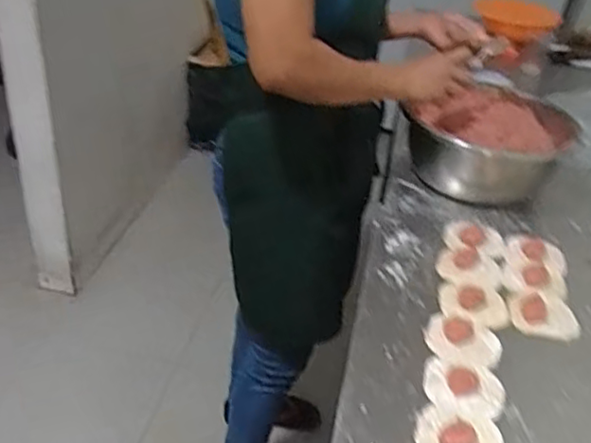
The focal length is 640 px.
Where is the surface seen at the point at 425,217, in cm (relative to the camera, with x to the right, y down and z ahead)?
(20.1, -0.7, 99.1)

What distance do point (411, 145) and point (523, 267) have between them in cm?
28.6

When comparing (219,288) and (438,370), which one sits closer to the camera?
(438,370)

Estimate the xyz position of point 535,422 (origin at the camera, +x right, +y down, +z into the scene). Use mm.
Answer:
(257, 216, 693)

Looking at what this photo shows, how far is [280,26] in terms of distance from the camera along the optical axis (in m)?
0.744

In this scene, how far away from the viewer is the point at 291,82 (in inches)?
32.71

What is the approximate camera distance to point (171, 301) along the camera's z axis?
6.503ft

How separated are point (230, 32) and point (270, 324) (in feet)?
1.701

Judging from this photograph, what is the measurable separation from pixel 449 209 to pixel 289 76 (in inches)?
14.77

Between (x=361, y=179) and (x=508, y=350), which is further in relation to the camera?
(x=361, y=179)

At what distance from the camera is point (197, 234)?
2119mm

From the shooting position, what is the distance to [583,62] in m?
1.639

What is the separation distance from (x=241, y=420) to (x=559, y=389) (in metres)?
0.672

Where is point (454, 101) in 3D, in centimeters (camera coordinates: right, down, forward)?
(25.5, -19.3, 103.4)

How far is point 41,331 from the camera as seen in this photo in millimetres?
1894

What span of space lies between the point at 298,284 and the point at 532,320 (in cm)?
43.1

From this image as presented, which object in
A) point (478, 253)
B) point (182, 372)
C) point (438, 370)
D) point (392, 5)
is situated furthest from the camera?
point (392, 5)

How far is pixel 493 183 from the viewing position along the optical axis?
3.361 ft

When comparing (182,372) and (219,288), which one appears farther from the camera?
(219,288)

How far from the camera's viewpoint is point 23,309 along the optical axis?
1939mm

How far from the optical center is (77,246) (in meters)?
2.056

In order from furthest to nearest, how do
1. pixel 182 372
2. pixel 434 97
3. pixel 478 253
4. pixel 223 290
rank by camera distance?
pixel 223 290 > pixel 182 372 > pixel 434 97 > pixel 478 253

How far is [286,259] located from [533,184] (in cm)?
42.3
